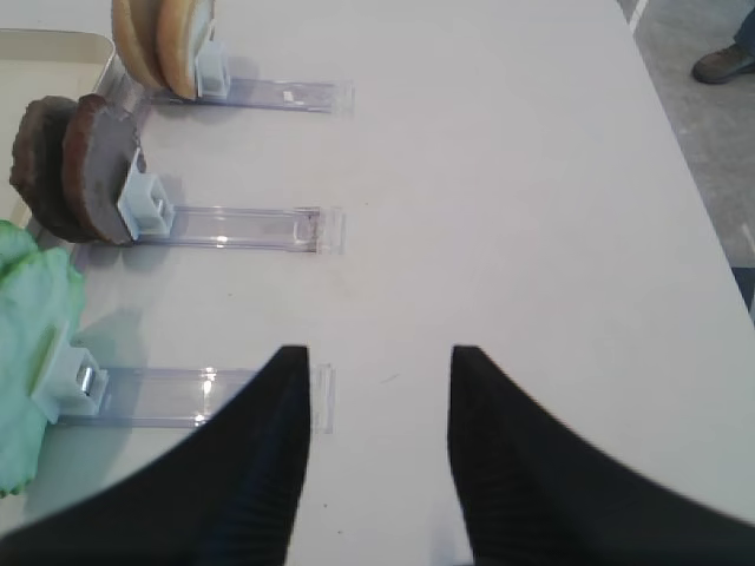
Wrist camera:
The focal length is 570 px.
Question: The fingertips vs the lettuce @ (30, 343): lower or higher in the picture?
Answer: lower

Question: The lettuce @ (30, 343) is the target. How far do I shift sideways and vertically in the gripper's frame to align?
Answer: left by 16.3cm and down by 6.0cm

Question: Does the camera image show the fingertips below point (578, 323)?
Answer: yes

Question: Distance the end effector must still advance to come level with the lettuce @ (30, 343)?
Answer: 14.1cm

